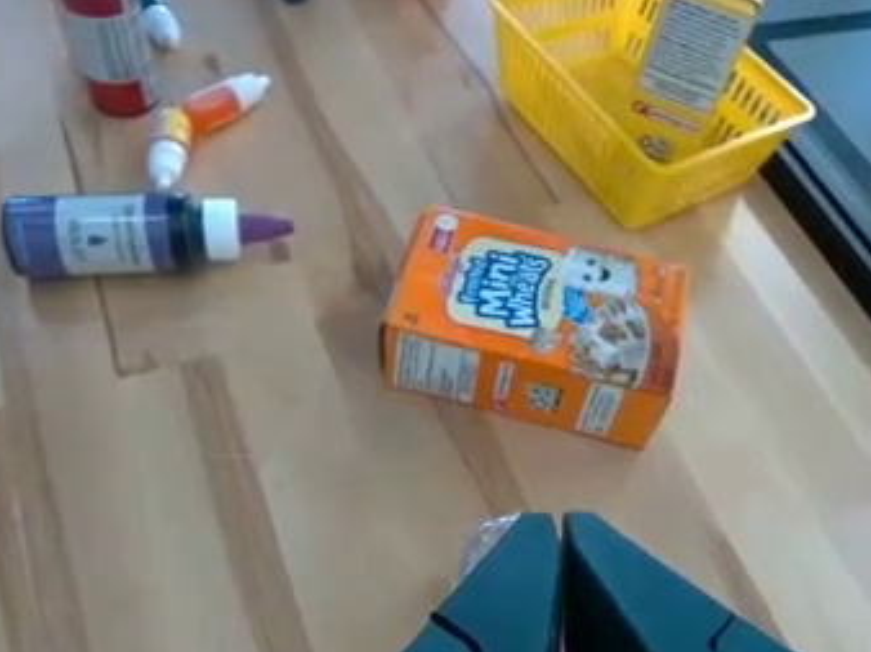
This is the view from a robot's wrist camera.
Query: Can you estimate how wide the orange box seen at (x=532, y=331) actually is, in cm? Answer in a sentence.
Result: A gripper closing on the orange box seen at (x=532, y=331) needs an opening of about 8.2 cm.
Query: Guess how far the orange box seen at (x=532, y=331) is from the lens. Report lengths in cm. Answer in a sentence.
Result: The camera is separated from the orange box seen at (x=532, y=331) by 34.5 cm.
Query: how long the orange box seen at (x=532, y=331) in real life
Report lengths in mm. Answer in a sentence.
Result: Lengthwise, the orange box seen at (x=532, y=331) comes in at around 121 mm.
